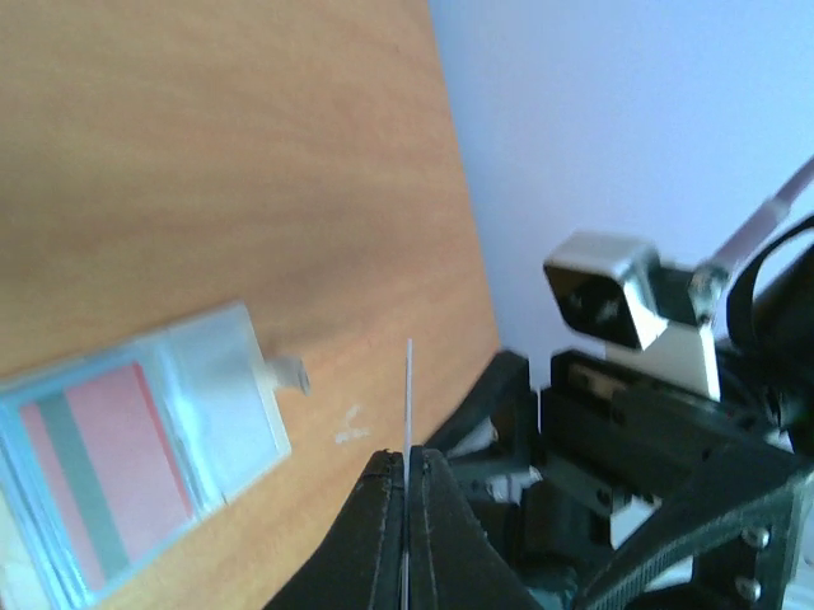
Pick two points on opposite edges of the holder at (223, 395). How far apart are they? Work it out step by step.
Actual span ≈ 10.1 cm
Edge pixels: (123, 342), (186, 531)
Apparent span = sqrt((186 - 123)^2 + (531 - 342)^2) = 199 px
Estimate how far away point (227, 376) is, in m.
0.29
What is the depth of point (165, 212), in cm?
27.6
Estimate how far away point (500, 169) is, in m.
0.70
